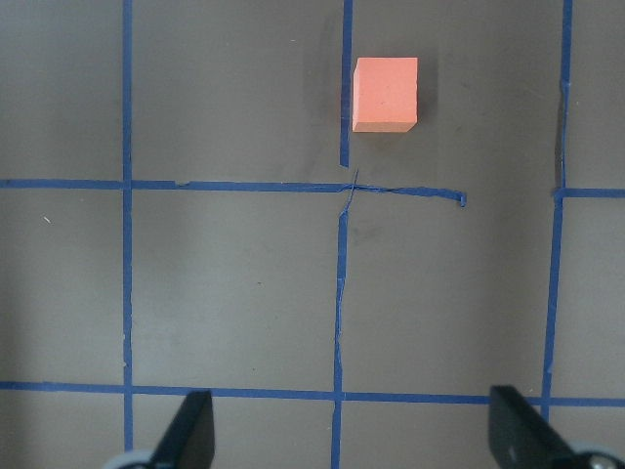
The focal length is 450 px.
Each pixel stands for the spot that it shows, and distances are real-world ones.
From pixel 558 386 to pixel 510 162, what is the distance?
25.6cm

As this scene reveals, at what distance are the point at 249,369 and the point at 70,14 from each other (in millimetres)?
438

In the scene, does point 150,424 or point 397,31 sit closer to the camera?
point 397,31

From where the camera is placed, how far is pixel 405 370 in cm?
51.0

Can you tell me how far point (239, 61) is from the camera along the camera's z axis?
0.490 m

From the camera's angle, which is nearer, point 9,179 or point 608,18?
point 608,18

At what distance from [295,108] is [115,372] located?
362 mm

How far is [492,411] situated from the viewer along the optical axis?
0.468ft

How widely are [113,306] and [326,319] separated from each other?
0.793 feet

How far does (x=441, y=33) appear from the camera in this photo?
48.2 centimetres

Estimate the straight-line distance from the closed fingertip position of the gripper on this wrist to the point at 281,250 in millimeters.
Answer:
349

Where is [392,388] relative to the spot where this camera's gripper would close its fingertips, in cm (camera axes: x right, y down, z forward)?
(7.6, 11.4, 35.2)

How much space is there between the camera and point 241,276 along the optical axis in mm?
507

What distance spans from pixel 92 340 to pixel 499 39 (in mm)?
559

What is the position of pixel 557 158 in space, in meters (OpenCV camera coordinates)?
(0.262, -0.083, 0.488)

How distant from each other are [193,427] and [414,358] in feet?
1.379

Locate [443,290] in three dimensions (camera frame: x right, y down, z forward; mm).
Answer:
(144, 60, 502)

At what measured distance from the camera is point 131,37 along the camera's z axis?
1.609ft

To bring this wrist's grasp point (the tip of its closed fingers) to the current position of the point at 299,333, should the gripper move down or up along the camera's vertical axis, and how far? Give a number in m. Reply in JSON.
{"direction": "down", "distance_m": 0.052}

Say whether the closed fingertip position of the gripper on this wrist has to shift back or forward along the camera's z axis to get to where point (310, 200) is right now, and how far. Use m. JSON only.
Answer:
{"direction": "forward", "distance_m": 0.339}

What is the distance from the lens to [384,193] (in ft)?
1.629

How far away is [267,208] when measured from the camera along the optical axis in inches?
19.72

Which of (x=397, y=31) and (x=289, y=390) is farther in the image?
(x=289, y=390)

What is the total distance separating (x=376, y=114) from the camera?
432 mm

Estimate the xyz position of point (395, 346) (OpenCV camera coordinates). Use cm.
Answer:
(9.2, 12.4, 50.9)
